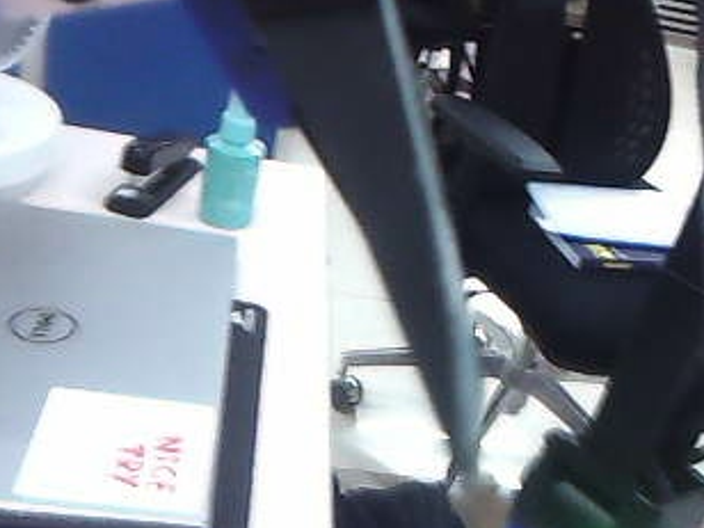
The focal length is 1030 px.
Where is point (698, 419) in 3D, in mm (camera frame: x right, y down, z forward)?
(146, 66, 429)

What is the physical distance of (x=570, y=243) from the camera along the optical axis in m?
1.576

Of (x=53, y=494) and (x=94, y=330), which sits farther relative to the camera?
(x=94, y=330)

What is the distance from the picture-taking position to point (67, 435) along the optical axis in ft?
1.927

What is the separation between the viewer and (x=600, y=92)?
1.858 meters

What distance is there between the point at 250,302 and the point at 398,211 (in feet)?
2.149

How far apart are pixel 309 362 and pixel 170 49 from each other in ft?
6.776

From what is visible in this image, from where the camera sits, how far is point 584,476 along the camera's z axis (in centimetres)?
45.4

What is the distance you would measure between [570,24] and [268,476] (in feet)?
4.553

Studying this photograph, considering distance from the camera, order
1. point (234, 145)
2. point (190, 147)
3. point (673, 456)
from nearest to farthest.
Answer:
point (673, 456), point (234, 145), point (190, 147)

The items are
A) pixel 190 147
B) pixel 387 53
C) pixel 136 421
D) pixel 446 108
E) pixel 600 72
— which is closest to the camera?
pixel 387 53

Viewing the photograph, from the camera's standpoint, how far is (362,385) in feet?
6.567

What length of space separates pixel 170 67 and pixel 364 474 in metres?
1.333

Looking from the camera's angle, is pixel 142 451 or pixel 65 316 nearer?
pixel 142 451

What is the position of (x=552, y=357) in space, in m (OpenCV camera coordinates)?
(0.294, 0.138, 1.507)

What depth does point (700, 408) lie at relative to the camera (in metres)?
0.427

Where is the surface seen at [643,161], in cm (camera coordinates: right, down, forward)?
(54.8, -19.4, 191.4)

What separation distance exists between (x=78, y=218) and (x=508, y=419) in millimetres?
1335

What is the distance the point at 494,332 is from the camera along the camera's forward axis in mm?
2062

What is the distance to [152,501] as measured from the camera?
21.79 inches

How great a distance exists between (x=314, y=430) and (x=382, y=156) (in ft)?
1.787

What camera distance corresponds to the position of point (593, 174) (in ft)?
6.234
